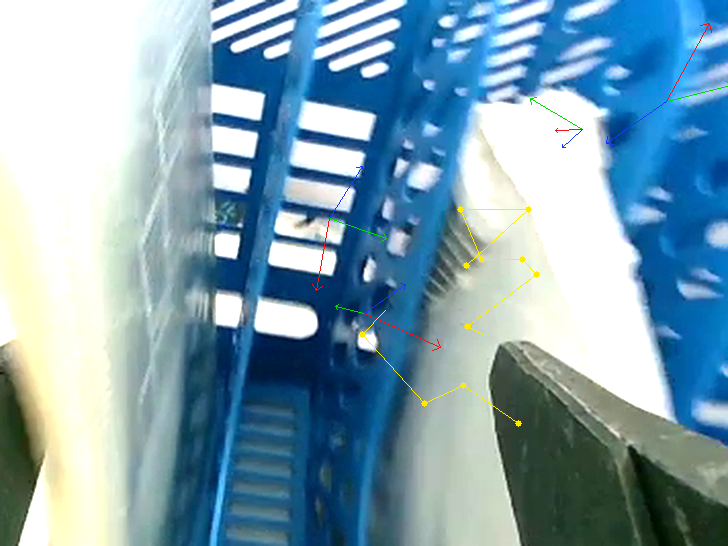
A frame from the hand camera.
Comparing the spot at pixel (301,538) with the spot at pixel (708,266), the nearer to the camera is the spot at pixel (708,266).
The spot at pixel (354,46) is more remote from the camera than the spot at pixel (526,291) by 5.4 in.
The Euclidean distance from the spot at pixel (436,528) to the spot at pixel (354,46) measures 7.9 in.
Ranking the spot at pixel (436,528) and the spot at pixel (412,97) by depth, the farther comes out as the spot at pixel (412,97).
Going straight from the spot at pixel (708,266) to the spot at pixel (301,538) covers 8.9 in.
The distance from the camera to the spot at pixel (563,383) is 4.8 in.
